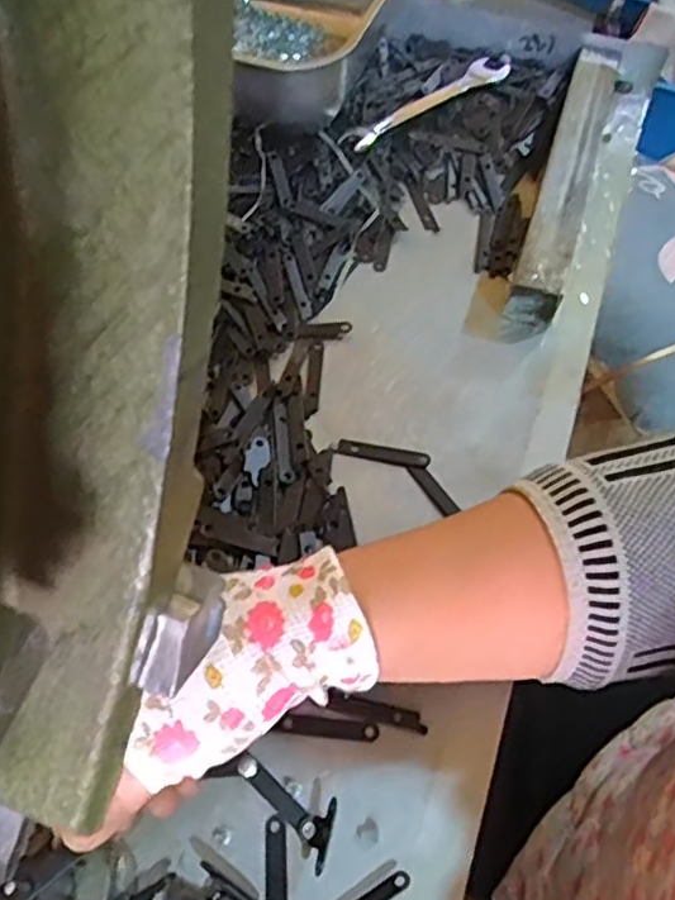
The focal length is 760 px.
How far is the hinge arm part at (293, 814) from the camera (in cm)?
32.5
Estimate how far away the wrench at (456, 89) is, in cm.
54.5
